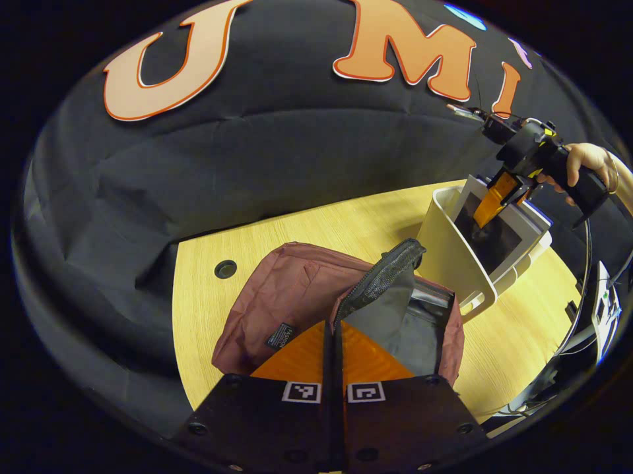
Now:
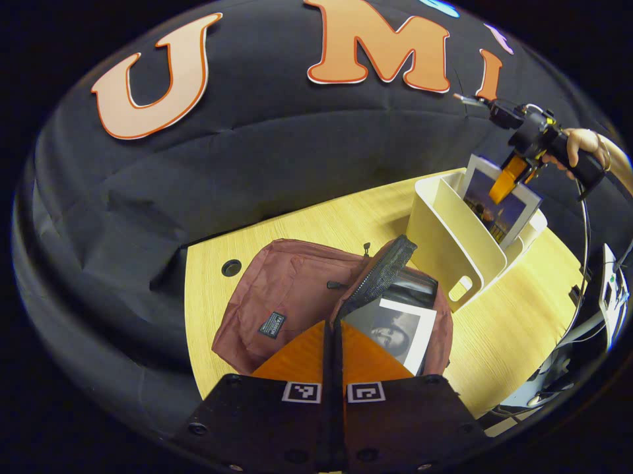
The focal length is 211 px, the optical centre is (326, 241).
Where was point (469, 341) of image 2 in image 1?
[473, 354]
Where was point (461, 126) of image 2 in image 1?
[473, 137]
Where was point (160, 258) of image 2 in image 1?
[148, 254]
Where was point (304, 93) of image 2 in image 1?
[326, 86]
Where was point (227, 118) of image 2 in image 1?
[238, 104]
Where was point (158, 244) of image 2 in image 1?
[147, 238]
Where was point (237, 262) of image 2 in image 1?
[232, 263]
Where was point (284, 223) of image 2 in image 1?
[285, 224]
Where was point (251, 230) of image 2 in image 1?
[248, 229]
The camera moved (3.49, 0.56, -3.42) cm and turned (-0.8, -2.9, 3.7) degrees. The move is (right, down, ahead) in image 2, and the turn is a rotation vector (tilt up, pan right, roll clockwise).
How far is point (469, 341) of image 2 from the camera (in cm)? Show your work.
Match in image 1: (473, 354)
Lens distortion: too large to triangulate
Depth: about 31.0 cm
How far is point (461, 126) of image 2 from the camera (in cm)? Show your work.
Match in image 1: (473, 137)
Lens distortion: too large to triangulate
Depth: about 50.3 cm
